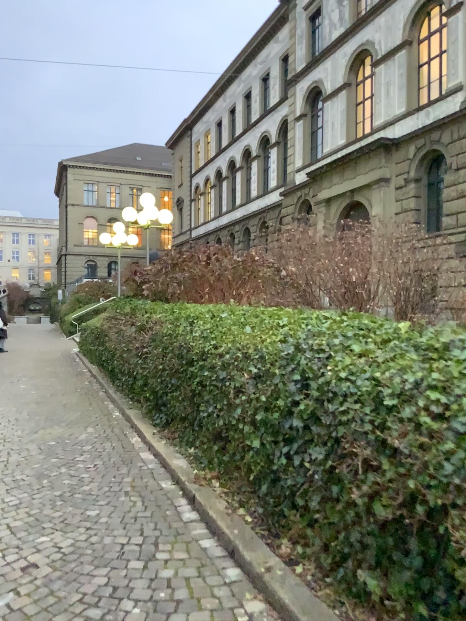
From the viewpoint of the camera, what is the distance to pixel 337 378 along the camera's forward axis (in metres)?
2.77

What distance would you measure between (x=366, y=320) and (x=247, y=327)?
48.2 inches

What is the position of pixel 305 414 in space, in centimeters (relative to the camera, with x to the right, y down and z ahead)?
(42, 64, 295)

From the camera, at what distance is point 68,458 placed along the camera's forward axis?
474 centimetres

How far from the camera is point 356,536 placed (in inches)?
93.7

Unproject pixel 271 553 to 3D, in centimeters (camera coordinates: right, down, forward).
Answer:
(22, 138, 283)

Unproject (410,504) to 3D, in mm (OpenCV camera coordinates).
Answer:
(715, 806, 2062)

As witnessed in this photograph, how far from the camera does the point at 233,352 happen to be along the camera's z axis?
4.12 metres

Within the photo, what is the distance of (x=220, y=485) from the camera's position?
378 cm

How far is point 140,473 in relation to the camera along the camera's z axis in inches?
172

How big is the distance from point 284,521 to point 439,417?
135 centimetres

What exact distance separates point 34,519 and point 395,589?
2444 millimetres

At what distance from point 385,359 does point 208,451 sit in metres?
2.04

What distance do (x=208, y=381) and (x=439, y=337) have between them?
7.26 ft

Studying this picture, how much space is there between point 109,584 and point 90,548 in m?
0.45

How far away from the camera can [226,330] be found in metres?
4.64

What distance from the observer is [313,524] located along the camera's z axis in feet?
8.84

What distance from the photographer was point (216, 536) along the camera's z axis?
317cm
